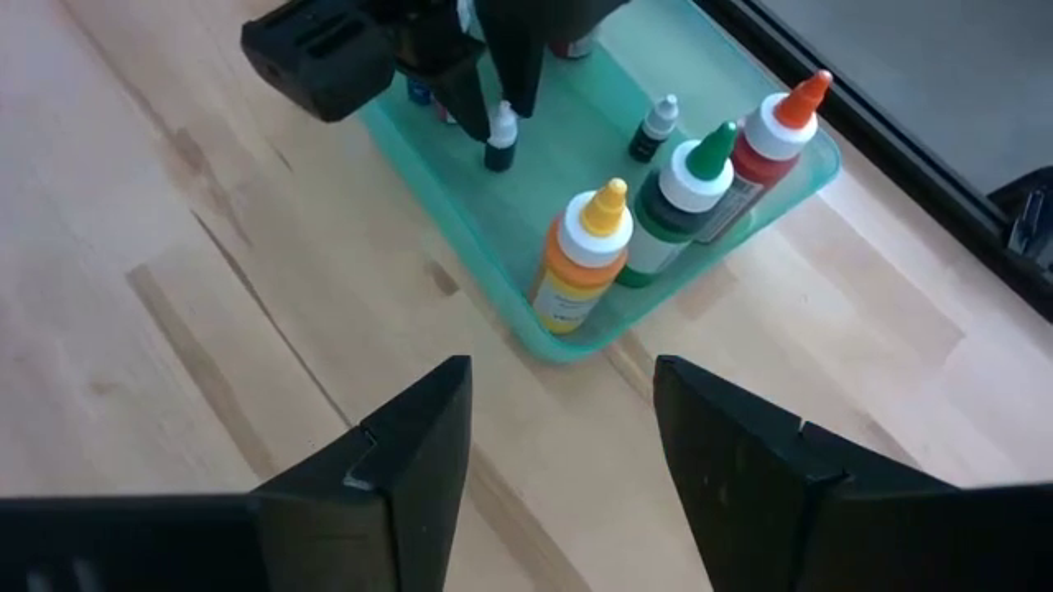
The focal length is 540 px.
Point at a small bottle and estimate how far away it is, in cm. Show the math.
Position in the image: (589, 231)
Edges: (544, 244), (622, 265)
Apparent size = sqrt((622 - 544)^2 + (265 - 244)^2) = 81 px
Physical size: about 3.1 cm
Distance = focal length * physical size / apparent size = 540 * 3.1 / 81 = 20.7 cm
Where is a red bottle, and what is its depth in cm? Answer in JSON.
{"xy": [780, 129], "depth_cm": 21.8}
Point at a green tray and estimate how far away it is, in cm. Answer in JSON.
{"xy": [663, 55], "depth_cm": 36.5}
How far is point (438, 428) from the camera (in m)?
0.074
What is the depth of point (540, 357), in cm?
28.0
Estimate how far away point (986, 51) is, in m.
1.486
